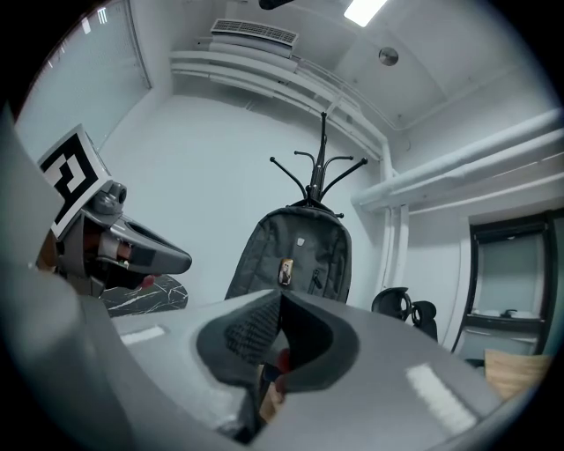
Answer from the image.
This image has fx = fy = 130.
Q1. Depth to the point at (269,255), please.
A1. 390 millimeters

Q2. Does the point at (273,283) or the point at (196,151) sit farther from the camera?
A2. the point at (196,151)

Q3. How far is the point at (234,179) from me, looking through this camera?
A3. 1152 millimeters

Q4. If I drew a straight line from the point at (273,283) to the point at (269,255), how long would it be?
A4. 83 millimeters

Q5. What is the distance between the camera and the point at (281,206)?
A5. 1258 millimeters

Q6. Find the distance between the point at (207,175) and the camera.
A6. 1079 millimeters

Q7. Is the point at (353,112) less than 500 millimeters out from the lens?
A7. no

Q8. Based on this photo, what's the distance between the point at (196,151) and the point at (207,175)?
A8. 302 millimeters

